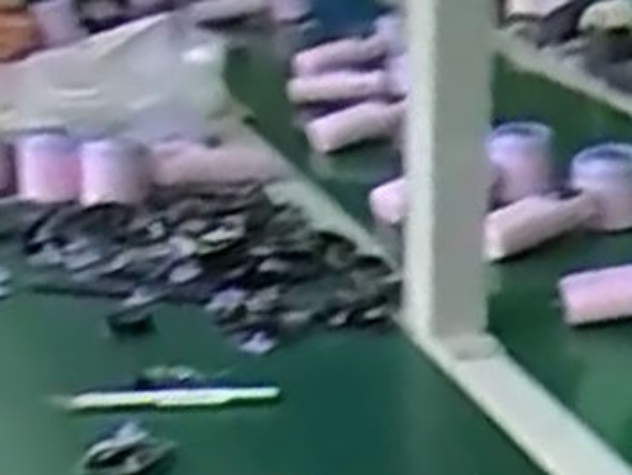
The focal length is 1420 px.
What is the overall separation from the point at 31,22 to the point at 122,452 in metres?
1.091

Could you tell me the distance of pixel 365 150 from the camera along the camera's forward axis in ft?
4.733

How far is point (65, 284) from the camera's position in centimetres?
105.8

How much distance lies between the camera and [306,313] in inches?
38.36

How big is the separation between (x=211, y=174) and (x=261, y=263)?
0.232 meters

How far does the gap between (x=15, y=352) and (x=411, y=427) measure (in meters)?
0.304

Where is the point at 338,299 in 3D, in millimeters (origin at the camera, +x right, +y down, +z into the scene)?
(15, 42, 968)

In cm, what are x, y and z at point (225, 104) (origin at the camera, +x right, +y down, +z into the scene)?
(-9.0, -13.3, 144.4)

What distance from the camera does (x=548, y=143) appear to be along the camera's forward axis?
3.897 ft

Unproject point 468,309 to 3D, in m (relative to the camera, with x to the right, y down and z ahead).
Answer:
(0.101, 0.048, 0.930)

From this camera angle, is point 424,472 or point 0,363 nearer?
point 424,472

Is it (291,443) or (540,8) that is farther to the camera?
(540,8)

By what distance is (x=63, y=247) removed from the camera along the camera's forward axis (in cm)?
111.3

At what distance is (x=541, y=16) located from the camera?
6.175 ft

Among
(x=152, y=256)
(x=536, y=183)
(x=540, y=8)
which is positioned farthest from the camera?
(x=540, y=8)

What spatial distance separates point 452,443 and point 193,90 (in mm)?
693

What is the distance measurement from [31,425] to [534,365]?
1.202 ft

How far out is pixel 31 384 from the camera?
874 millimetres

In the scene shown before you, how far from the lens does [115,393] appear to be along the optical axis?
2.840 feet

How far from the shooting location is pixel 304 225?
43.71 inches

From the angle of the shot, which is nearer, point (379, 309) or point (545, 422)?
point (545, 422)

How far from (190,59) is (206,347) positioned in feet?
1.813

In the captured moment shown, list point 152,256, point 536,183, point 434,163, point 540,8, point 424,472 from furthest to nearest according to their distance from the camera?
point 540,8
point 536,183
point 152,256
point 434,163
point 424,472
